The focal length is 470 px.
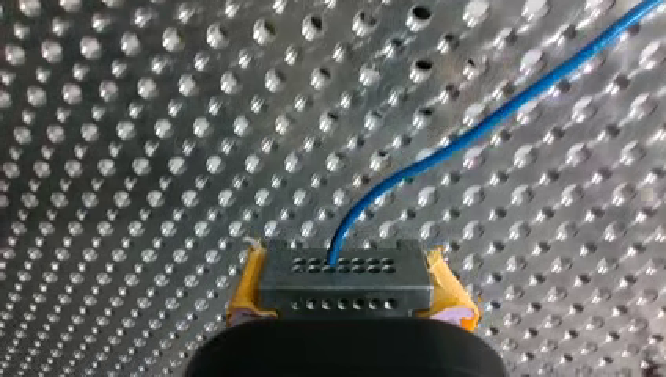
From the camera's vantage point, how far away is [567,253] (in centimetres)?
22.0

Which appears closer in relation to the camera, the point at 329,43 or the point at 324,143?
the point at 329,43

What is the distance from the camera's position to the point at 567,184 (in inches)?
7.88

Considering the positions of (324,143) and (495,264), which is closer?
(324,143)

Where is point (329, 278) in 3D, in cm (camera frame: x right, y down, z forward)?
(-0.1, 1.9, 11.5)

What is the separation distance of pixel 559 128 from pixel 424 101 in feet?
0.176

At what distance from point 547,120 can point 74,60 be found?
20.2 cm

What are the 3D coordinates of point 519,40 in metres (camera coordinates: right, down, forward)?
(0.066, -0.058, 0.171)

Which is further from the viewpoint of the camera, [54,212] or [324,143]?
[54,212]

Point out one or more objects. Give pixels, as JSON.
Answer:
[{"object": "cable", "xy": [472, 135]}]

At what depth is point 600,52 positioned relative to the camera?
0.552 ft

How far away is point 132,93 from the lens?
0.704ft

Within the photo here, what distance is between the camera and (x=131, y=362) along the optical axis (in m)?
0.345

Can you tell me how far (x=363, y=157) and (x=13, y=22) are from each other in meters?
0.164

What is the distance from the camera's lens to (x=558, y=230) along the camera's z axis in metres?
0.214

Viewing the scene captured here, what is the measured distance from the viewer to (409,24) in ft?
0.575

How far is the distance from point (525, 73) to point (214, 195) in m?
0.153

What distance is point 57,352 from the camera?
358 mm
